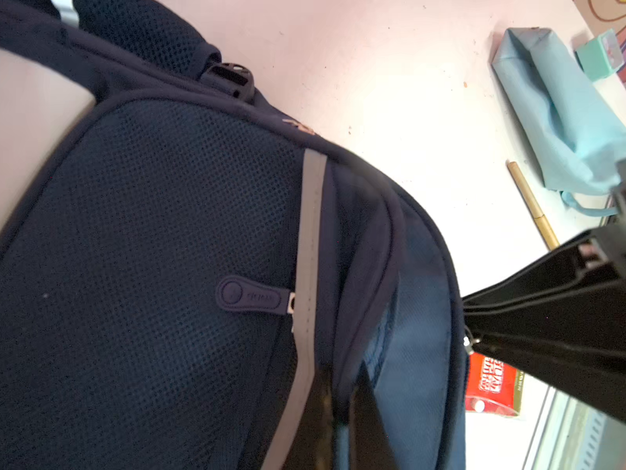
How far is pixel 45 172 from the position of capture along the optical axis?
11.9 cm

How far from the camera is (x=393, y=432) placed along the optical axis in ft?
0.30

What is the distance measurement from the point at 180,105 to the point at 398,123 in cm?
23.6

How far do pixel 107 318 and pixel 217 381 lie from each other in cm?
5.0

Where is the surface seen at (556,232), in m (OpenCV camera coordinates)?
(0.352, -0.004, 0.357)

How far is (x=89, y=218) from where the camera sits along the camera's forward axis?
11.6cm

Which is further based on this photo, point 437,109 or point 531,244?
point 531,244

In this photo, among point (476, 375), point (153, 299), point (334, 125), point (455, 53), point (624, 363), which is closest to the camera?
point (624, 363)

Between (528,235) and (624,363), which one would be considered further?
(528,235)

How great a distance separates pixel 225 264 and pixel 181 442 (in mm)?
64

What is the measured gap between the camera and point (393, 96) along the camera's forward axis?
28.5cm

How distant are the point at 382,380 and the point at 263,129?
111 millimetres

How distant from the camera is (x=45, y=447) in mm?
103

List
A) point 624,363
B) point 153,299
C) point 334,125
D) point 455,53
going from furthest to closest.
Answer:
1. point 455,53
2. point 334,125
3. point 153,299
4. point 624,363

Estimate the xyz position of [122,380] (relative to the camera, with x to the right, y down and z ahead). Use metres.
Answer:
(-0.074, 0.053, 0.107)

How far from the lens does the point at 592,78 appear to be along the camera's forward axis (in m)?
0.40

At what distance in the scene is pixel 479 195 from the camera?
31.7 centimetres

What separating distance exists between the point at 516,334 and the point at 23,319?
0.19m

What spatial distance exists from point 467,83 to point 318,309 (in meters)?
0.36

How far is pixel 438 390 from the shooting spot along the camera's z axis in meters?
0.10

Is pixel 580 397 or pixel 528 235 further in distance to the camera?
pixel 528 235

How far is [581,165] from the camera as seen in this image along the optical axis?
31.4cm

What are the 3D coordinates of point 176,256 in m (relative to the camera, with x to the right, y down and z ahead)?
(-0.056, 0.008, 0.112)
